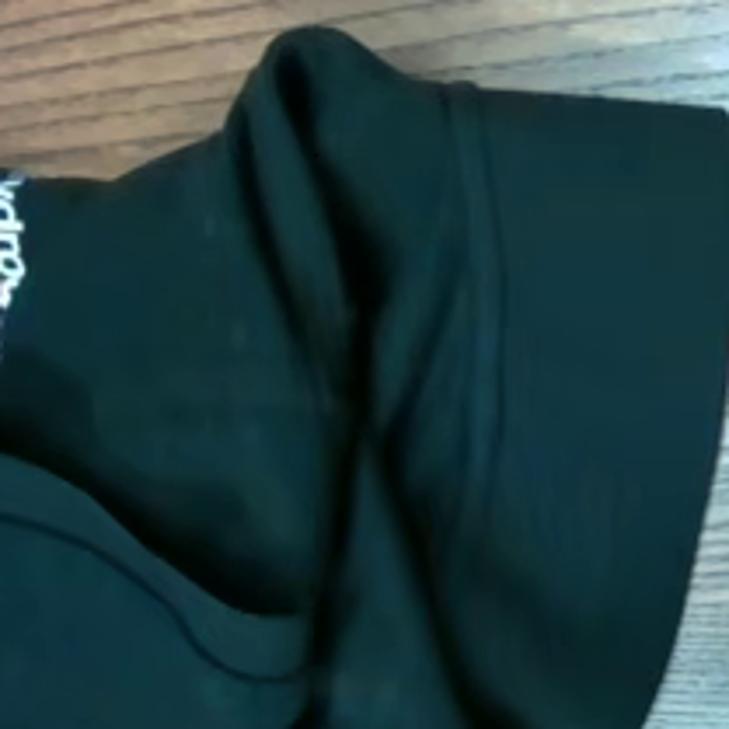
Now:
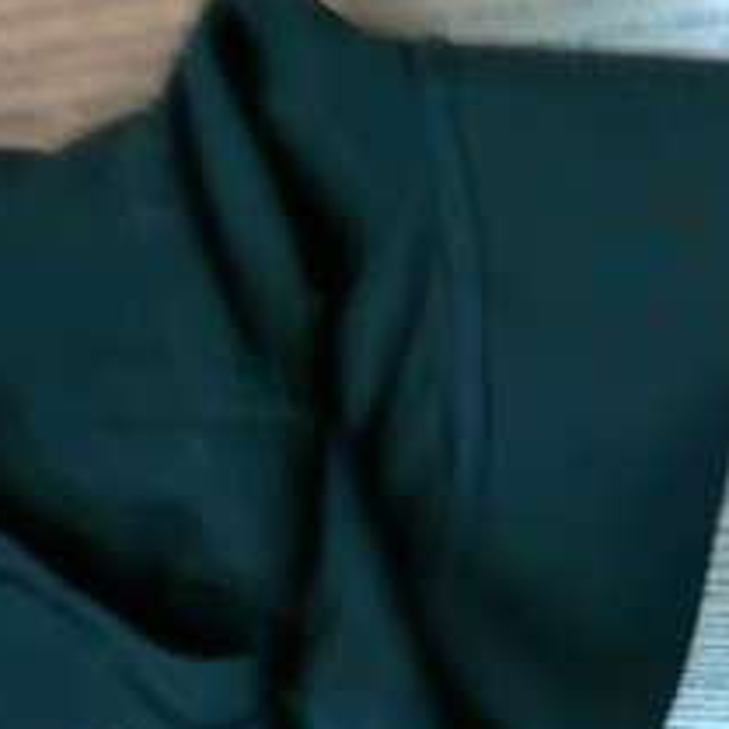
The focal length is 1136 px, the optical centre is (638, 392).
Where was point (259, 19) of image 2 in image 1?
[317, 64]
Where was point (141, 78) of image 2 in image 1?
[196, 117]
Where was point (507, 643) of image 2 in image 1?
[511, 627]
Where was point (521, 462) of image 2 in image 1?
[528, 462]
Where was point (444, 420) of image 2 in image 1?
[460, 423]
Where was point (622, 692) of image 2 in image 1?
[614, 675]
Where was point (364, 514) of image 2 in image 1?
[387, 502]
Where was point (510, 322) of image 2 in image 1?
[522, 337]
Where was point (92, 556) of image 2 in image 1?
[141, 535]
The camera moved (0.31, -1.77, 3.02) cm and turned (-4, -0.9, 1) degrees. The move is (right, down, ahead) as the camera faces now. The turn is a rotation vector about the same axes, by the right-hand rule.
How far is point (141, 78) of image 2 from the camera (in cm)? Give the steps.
In image 1: (196, 117)
Lens distortion: small
With the camera's turn undone = (196, 117) rotated by (4, 0.9, -1) degrees = (203, 41)
Parallax in x = 203 − 141 = 62 px
Pixels from centre = 203 − 638 = -435 px
Depth = (focal length × move right − pixels from centre × move ahead) / parallax = (1136 × 0.31 − (-435) × 3.02) / 62 = (352.16 − (-1313.7)) / 62 = 1665.86 / 62 = 26.9 cm
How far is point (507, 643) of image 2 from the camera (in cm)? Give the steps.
In image 1: (511, 627)
Lens distortion: small
With the camera's turn undone = (511, 627) rotated by (4, 0.9, -1) degrees = (534, 547)
Parallax in y = 547 − 643 = -96 px
Pixels from centre = 547 − 392 = 155 px
Depth = (focal length × move down − pixels from centre × move ahead) / parallax = (1136 × (-1.77) − 155 × 3.02) / (-96) = (-2010.72 − 468.1) / (-96) = -2478.82 / (-96) = 25.8 cm
